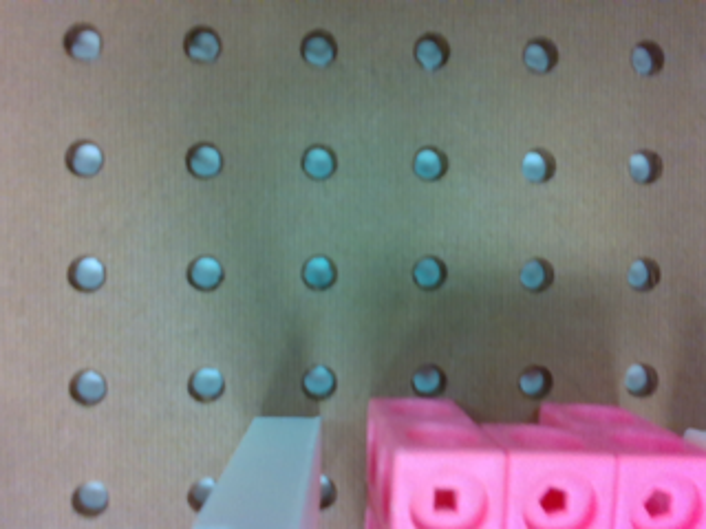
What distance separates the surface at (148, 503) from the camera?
15.2 cm
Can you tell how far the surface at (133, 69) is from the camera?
14.9 cm
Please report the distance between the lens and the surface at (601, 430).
13.8 cm
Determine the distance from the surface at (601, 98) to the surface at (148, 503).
13.8 cm
